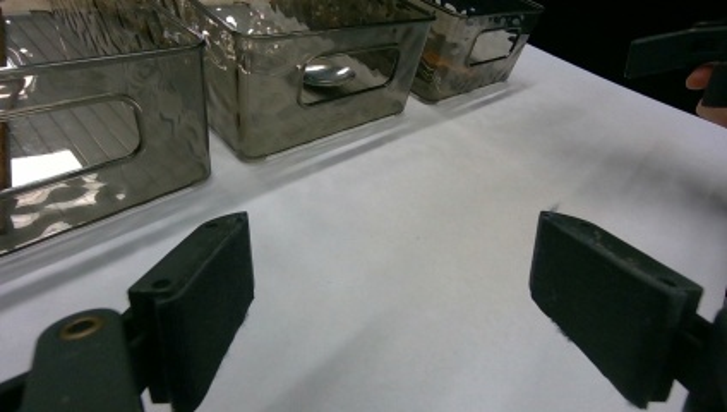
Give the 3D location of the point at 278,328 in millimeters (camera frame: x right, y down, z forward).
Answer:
(-35, 51, 155)

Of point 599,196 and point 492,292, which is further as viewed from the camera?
point 599,196

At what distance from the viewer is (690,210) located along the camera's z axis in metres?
0.292

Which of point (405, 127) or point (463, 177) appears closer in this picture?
point (463, 177)

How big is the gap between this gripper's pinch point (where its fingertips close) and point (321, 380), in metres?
0.071

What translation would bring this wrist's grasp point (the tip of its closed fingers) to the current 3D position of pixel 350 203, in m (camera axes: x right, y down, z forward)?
(-0.017, -0.009, 0.106)

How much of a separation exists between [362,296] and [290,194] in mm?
75

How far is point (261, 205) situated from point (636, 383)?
176 mm

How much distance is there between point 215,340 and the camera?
0.257 ft

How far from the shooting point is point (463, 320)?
176 mm

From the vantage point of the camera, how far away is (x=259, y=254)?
7.08 inches

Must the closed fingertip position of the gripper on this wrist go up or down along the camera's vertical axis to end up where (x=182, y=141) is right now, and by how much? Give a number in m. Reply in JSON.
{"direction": "up", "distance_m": 0.039}

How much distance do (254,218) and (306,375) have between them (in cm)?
8.6

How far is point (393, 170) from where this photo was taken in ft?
0.826

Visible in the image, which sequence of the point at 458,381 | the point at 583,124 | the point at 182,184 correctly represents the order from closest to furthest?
1. the point at 458,381
2. the point at 182,184
3. the point at 583,124

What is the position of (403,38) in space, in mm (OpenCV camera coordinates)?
(27, -112, 248)

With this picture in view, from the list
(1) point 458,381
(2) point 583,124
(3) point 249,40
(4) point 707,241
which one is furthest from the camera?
(2) point 583,124

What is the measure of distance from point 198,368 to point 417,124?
263 millimetres

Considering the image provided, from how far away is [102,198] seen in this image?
0.544 feet

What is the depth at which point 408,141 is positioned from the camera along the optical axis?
0.925ft

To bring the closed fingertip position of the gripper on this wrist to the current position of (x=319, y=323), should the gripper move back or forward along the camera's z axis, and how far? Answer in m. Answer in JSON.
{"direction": "forward", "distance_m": 0.047}

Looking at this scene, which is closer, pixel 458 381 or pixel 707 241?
pixel 458 381

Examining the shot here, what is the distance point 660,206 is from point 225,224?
331 millimetres

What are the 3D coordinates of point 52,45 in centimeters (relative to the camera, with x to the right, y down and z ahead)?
(-23.3, -12.0, 27.7)

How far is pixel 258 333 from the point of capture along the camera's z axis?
0.152 meters

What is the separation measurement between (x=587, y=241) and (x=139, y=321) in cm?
8.8

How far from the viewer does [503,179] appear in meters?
0.271
